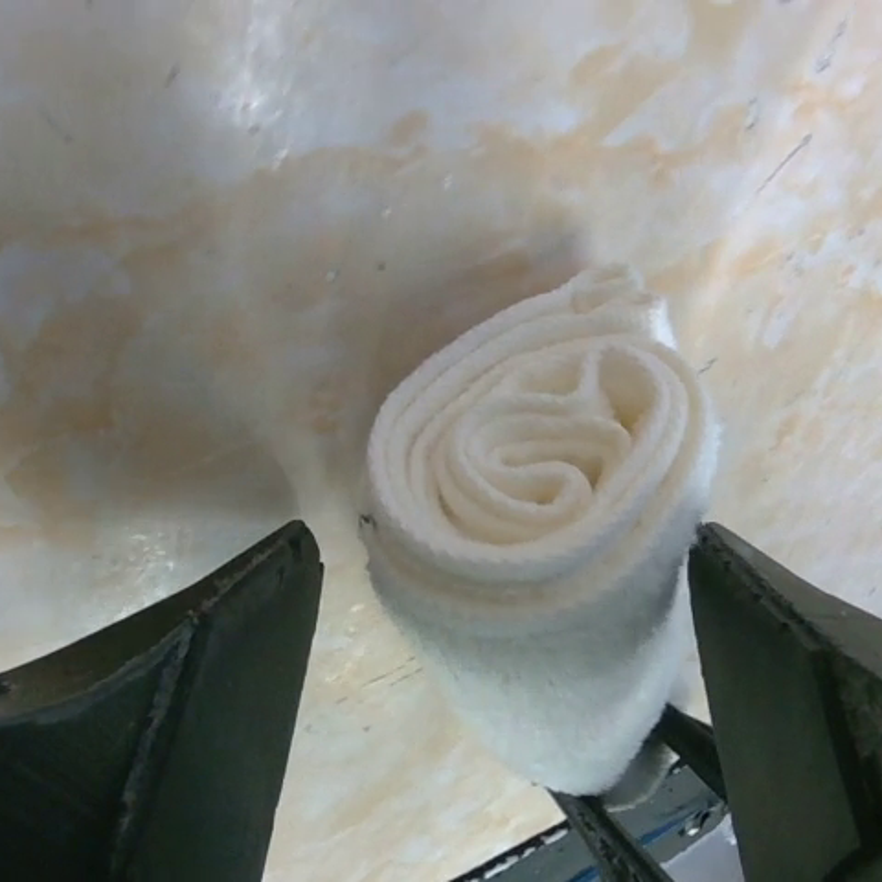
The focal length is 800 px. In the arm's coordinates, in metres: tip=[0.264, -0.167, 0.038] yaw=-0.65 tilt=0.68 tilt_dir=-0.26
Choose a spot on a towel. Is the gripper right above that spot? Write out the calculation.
Towel: at (539, 458)
Spot straight below the gripper: (417, 465)
Error right in the picture ~ 0.002 m
Error up in the picture ~ 0.023 m
Picture right, in the arm's axes = (cos(yaw), sin(yaw)) = (cos(-0.65), sin(-0.65)) = (0.796, -0.605)
Picture up, in the arm's axes = (-sin(yaw), cos(yaw)) = (0.605, 0.796)
Move = error right * picture right + error up * picture up = 0.002 * (0.796, -0.605) + 0.023 * (0.605, 0.796) = (0.016, 0.017) m
Goal = tip + move = (0.264, -0.167) + (0.016, 0.017) = (0.280, -0.150) m
Distance to move = sqrt(0.016**2 + 0.017**2) = 0.023 m
Lined up (within 0.02 m)? 0.023 >= 0.02, so no
